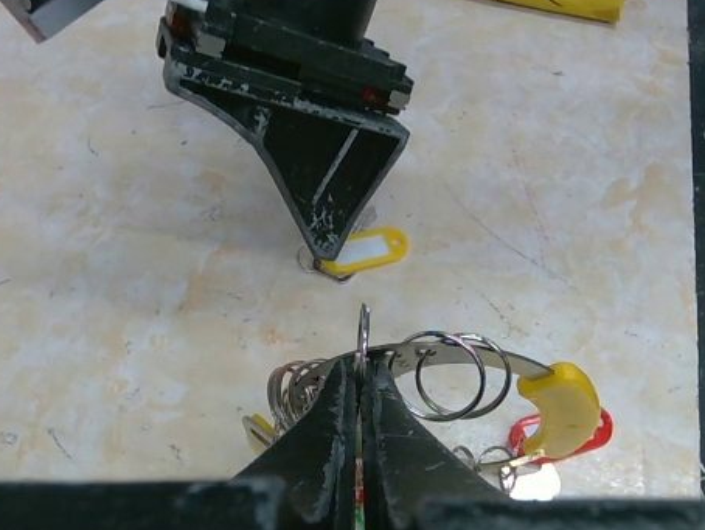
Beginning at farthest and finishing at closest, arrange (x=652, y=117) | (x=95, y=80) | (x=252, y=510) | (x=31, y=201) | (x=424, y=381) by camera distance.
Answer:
1. (x=95, y=80)
2. (x=652, y=117)
3. (x=31, y=201)
4. (x=424, y=381)
5. (x=252, y=510)

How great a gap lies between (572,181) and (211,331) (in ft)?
0.729

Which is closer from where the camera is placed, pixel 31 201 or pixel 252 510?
pixel 252 510

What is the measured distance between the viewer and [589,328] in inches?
11.87

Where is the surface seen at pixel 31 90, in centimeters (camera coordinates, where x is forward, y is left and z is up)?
(41.8, 21.7, 11.7)

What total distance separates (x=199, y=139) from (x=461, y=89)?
17.3 centimetres

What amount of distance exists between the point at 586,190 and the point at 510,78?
0.103 metres

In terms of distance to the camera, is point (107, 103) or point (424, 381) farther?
point (107, 103)

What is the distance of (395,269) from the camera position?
326 millimetres

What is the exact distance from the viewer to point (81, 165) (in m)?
0.376

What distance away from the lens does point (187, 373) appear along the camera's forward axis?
0.966ft

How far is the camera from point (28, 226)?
1.149ft

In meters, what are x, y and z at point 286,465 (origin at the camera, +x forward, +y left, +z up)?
(0.084, 0.009, -0.028)

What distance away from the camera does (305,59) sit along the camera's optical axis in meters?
0.229

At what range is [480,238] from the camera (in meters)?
0.336

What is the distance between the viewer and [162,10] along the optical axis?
46.4 centimetres

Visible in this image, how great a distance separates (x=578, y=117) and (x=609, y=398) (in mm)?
190

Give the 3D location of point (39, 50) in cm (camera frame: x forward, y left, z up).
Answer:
(44.2, 22.4, 15.3)

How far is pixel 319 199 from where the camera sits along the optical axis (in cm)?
28.1

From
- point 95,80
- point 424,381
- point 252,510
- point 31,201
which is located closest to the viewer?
point 252,510

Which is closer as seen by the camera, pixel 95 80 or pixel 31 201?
pixel 31 201

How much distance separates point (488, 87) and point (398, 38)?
0.257 ft

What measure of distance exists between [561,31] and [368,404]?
15.81 inches
